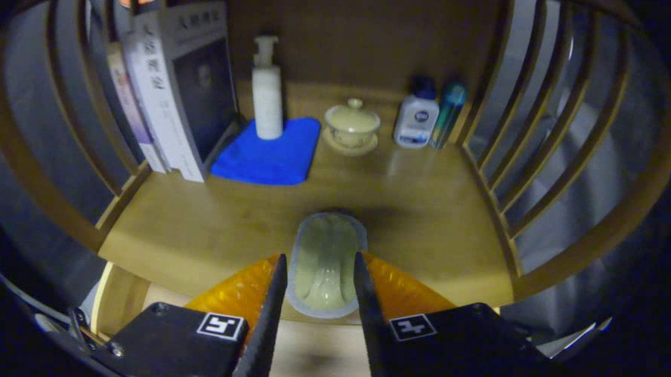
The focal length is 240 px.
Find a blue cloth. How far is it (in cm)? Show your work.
Pixel: (257, 162)
Opposite edges: (222, 151), (313, 151)
Span in the image = 313 - 222 = 91 px
Physical span ≈ 13.7 cm
Depth = focal length · physical span / span in the image = 240 · 13.7 / 91 = 36.1 cm
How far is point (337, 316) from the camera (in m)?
0.168
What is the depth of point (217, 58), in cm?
30.5
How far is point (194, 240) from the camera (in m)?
0.240
